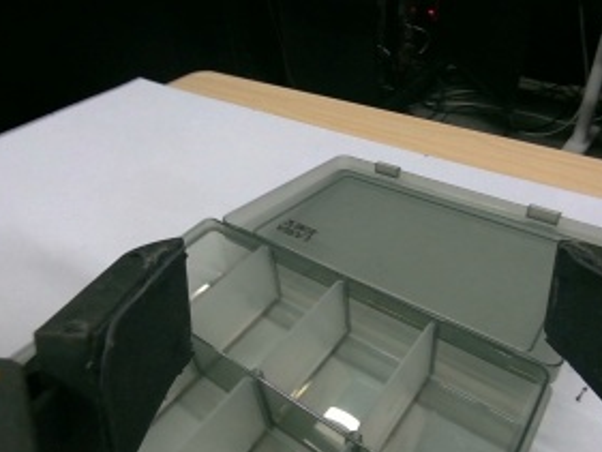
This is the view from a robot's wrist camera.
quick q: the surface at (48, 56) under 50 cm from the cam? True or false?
false
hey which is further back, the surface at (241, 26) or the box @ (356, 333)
the surface at (241, 26)
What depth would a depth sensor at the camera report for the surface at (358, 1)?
about 140.5 cm
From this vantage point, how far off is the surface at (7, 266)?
about 33.1 cm
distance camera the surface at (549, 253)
about 27.7 cm
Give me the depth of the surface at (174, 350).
about 9.2 cm
